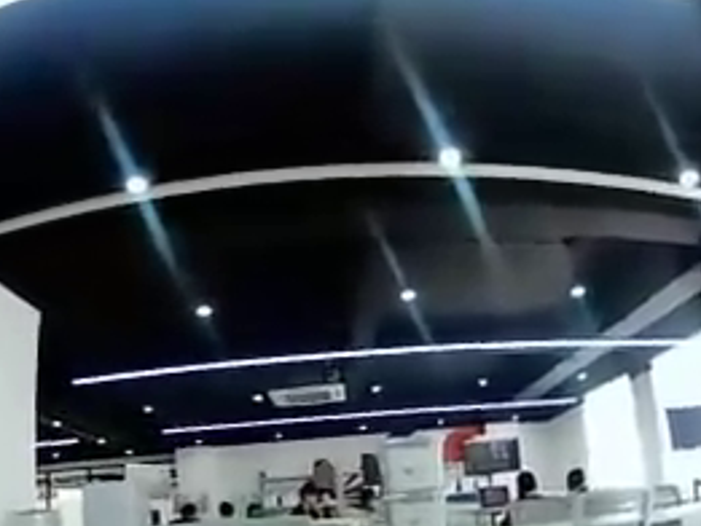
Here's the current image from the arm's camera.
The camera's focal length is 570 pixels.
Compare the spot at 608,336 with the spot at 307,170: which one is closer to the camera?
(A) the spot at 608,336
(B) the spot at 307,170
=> (B)
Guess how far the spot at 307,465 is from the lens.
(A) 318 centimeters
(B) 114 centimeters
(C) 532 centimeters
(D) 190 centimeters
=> (C)
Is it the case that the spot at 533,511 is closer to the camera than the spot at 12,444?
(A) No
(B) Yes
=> (A)
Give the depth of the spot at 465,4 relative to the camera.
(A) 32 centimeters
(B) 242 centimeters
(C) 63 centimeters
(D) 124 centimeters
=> (B)
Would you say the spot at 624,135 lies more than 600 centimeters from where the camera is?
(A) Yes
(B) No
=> (B)
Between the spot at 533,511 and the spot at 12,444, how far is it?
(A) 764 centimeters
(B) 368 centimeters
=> (B)
